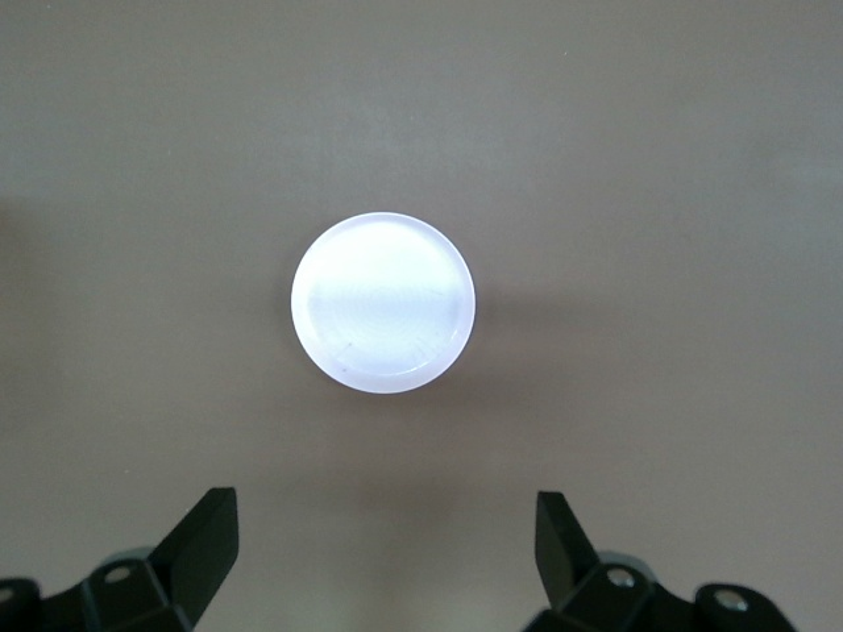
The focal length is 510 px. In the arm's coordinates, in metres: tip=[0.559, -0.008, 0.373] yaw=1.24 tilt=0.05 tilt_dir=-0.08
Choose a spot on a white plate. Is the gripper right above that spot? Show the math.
White plate: at (382, 302)
Going straight down, the gripper lands at: (405, 315)
Offset right in the picture ≈ -0.024 m
Offset up in the picture ≈ 0.014 m
Picture right, in the arm's axes = (cos(yaw), sin(yaw)) = (cos(1.24), sin(1.24)) = (0.325, 0.946)
Picture up, in the arm's axes = (-sin(yaw), cos(yaw)) = (-0.946, 0.325)
Move = offset right · picture right + offset up · picture up = -0.024 · (0.325, 0.946) + 0.014 · (-0.946, 0.325) = (-0.021, -0.018) m
Goal = tip + move = (0.559, -0.008) + (-0.021, -0.018) = (0.538, -0.026) m
Length of the move = √((-0.021)² + (-0.018)²) = 0.028 m
Lined up (within 0.02 m)? 0.028 ≥ 0.02, so no
